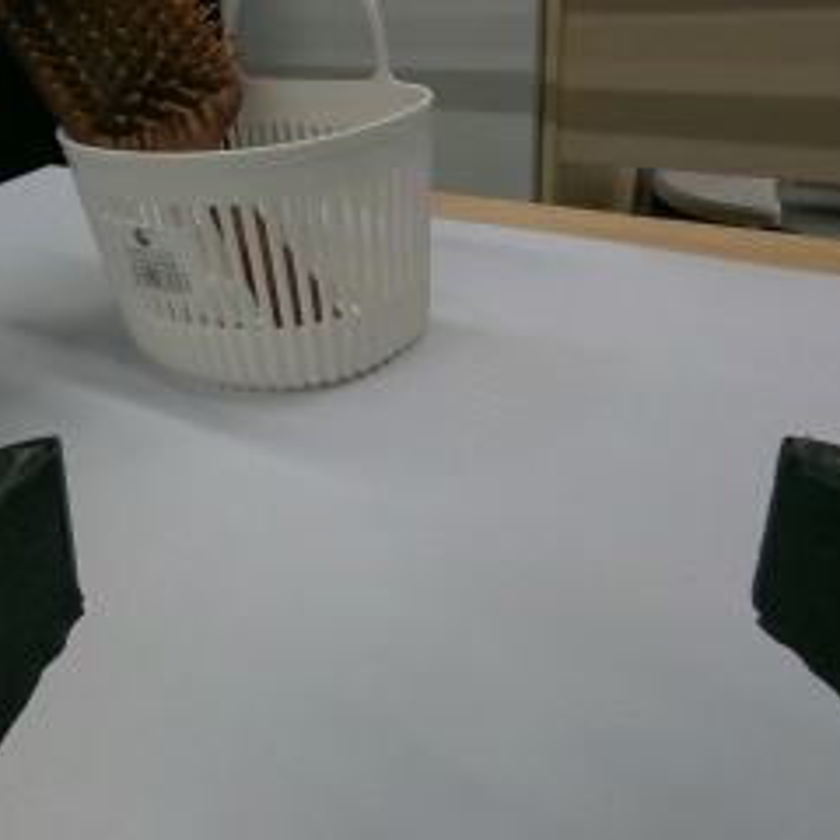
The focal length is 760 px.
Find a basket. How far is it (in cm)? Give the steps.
Location: (250, 264)
Endpoints: (78, 196), (428, 196)
Span in the image = 428 - 78 = 350 px
Physical span ≈ 13.9 cm
Distance from the camera = focal length × physical span / span in the image = 760 × 13.9 / 350 = 30.2 cm
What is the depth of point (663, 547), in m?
0.23
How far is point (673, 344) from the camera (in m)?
0.32
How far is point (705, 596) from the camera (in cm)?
20.9
